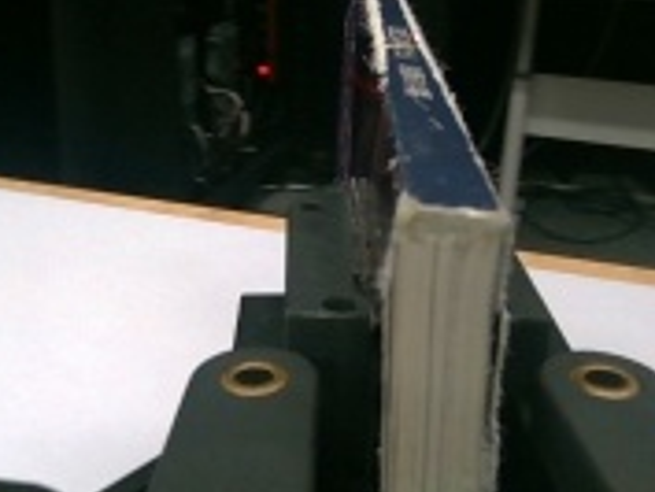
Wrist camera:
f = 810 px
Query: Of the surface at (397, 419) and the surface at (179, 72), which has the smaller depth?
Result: the surface at (397, 419)
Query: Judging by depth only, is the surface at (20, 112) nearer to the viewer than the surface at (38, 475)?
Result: no
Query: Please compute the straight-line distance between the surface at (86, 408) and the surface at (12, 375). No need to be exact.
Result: 5 centimetres
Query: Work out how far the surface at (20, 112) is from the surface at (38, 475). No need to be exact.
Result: 128 centimetres
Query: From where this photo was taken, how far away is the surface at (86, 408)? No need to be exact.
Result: 37 centimetres
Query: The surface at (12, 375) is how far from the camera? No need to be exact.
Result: 39 centimetres
